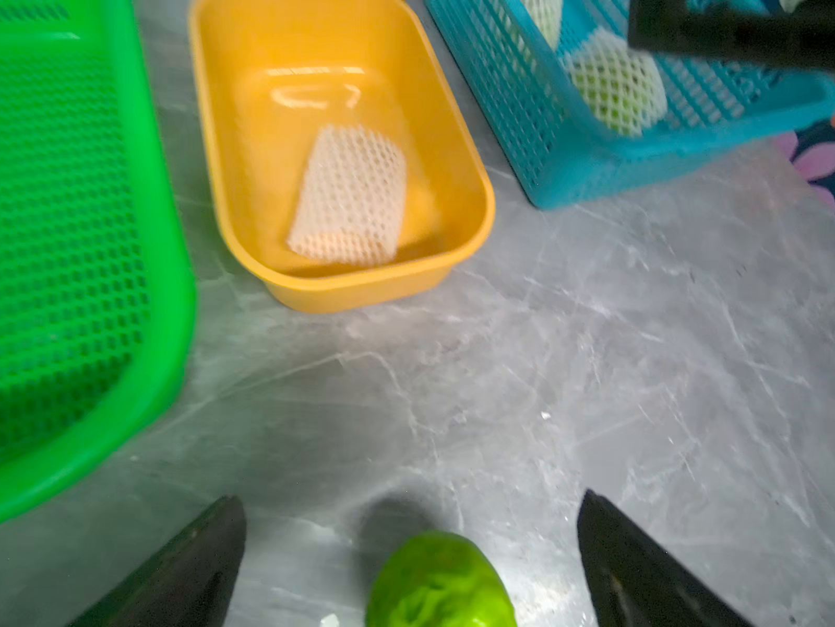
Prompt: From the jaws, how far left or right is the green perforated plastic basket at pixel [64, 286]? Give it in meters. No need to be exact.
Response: Left 0.21 meters.

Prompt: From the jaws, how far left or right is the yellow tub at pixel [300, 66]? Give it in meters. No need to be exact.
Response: Left 0.10 meters.

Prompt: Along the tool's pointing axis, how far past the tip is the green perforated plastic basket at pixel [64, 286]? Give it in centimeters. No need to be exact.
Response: Roughly 13 centimeters.

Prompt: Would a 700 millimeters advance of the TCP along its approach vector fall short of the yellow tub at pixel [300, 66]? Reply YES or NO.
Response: NO.

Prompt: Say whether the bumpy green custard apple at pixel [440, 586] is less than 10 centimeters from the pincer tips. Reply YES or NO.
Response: YES.

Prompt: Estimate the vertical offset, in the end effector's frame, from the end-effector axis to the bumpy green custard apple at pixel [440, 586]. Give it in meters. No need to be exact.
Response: Down 0.07 meters.

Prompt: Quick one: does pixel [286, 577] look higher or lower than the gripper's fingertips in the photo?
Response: Lower.

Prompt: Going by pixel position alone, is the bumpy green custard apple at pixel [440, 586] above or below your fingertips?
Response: Below.

